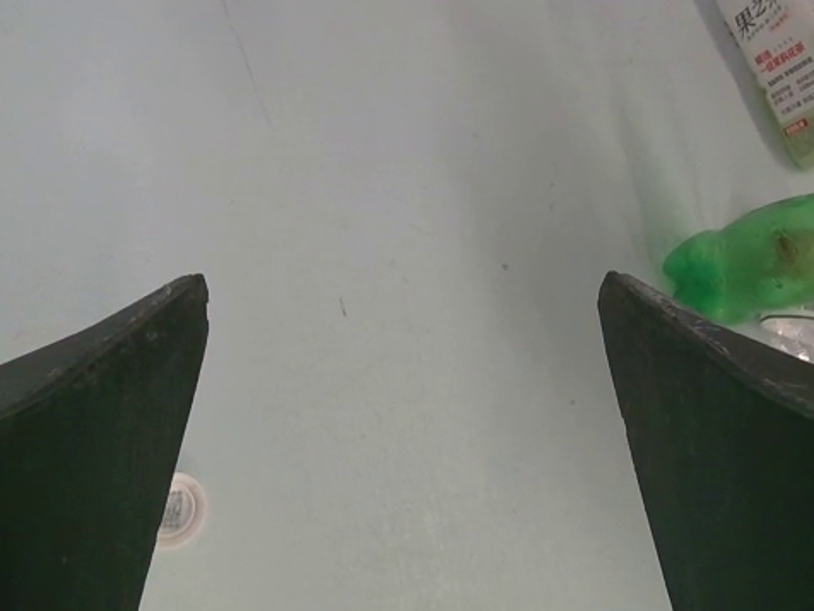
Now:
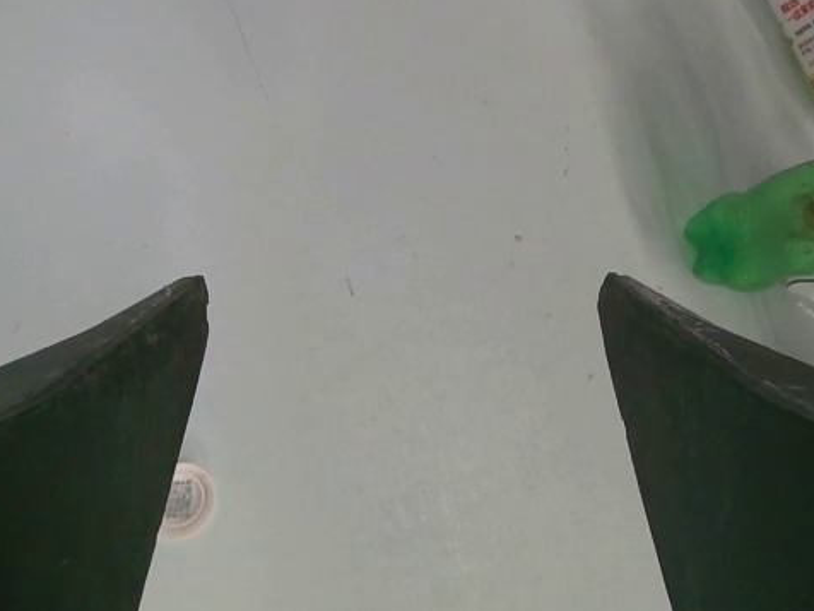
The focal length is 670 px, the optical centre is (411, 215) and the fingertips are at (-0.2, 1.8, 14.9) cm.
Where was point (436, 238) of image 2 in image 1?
[427, 264]
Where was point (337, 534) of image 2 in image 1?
[324, 550]
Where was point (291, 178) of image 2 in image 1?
[286, 199]
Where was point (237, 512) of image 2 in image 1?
[226, 524]
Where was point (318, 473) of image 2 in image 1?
[307, 488]
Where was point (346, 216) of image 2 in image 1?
[339, 238]
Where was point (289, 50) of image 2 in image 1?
[289, 76]
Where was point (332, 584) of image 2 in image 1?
[317, 599]
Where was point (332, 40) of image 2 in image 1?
[330, 69]
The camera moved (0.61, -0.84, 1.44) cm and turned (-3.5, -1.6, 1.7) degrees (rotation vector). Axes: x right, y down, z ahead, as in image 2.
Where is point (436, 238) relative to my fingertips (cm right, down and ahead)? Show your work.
Same point in image 1: (427, 264)
Lens distortion: small
Corrected for the turn = (427, 264) rotated by (3.5, 1.6, -1.7) degrees = (447, 222)
Parallax in y = 222 - 238 = -16 px
Pixels from centre = 222 - 215 = 7 px
Depth = (focal length * move down - pixels from centre * move ahead) / parallax = (670 * (-0.84) - 7 * 1.44) / (-16) = (-562.8 - 10.08) / (-16) = -572.88 / (-16) = 35.8 cm
Right of the camera = (x - centre x) * depth / focal length = (436 - 411) * 35.8 / 670 = 1.3 cm
Down from the camera = (y - centre y) * depth / focal length = (238 - 215) * 35.8 / 670 = 1.2 cm
From the fingertips = (right, down, depth) - fingertips = (1.3, 1.2, 35.8) - (-0.2, 1.8, 14.9) = (1.5, -0.6, 20.9) cm
If I closed now, would that point be between the fingertips? no
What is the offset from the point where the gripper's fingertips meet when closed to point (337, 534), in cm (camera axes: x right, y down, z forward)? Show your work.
Same point in image 1: (324, 550)
Lens distortion: small
Corrected for the turn = (324, 550) rotated by (3.5, 1.6, -1.7) degrees = (354, 501)
Parallax in y = 501 - 534 = -33 px
Pixels from centre = 501 - 215 = 286 px
Depth = (focal length * move down - pixels from centre * move ahead) / parallax = (670 * (-0.84) - 286 * 1.44) / (-33) = (-562.8 - 411.84) / (-33) = -974.64 / (-33) = 29.5 cm
Right of the camera = (x - centre x) * depth / focal length = (337 - 411) * 29.5 / 670 = -3.3 cm
Down from the camera = (y - centre y) * depth / focal length = (534 - 215) * 29.5 / 670 = 14.0 cm
From the fingertips = (right, down, depth) - fingertips = (-3.3, 14.0, 29.5) - (-0.2, 1.8, 14.9) = (-3.1, 12.2, 14.6) cm
If I closed now, would that point be between the fingertips? no
